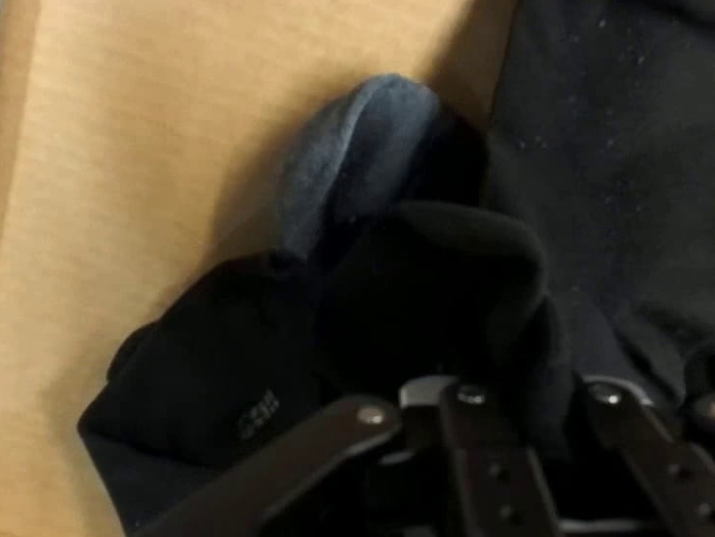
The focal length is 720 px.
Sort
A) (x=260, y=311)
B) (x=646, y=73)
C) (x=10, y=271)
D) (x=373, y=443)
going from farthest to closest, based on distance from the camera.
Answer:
(x=10, y=271)
(x=260, y=311)
(x=646, y=73)
(x=373, y=443)

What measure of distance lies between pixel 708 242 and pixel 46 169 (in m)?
0.228

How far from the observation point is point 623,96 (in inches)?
8.83

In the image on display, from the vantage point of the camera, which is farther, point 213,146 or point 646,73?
point 213,146

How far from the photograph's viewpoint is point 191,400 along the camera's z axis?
25.5cm

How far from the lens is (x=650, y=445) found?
105mm

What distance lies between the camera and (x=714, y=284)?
0.218m

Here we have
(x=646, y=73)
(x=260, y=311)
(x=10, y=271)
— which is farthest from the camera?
(x=10, y=271)

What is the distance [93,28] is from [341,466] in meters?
0.200

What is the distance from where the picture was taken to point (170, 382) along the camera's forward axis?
256 millimetres

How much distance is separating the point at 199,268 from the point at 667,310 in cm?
16.3

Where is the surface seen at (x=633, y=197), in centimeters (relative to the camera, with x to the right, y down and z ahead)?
(8.6, -2.2, 22.2)

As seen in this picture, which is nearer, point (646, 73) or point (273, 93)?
point (646, 73)

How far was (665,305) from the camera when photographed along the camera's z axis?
0.215 metres

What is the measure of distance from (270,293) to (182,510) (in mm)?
155

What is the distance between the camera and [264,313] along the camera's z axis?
250mm

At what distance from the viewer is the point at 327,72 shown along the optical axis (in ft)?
0.817

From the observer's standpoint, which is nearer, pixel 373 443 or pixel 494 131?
pixel 373 443

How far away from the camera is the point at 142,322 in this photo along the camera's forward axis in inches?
10.88

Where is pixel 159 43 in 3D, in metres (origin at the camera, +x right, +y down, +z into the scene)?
(-0.068, -0.077, 0.250)

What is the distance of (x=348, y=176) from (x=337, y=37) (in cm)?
4.7

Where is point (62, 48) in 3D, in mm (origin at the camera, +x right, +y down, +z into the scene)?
(-101, -76, 253)

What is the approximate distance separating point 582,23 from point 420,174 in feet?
0.225
